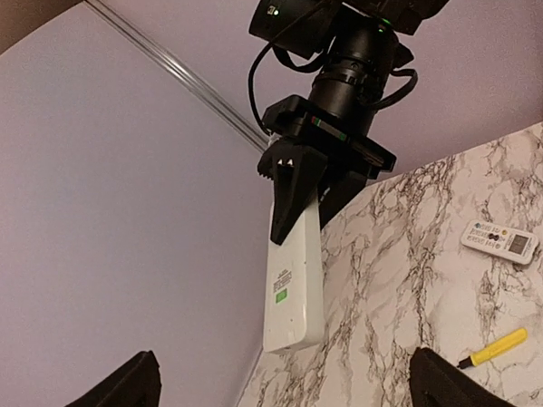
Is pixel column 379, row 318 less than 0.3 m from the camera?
no
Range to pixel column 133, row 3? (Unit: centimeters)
That's 63.1 cm.
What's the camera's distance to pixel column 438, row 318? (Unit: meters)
0.394 m or so.
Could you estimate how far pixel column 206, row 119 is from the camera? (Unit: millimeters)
Looks like 787 mm.
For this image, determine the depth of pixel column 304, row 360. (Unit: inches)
That's 21.6 in.
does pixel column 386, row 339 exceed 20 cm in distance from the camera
yes
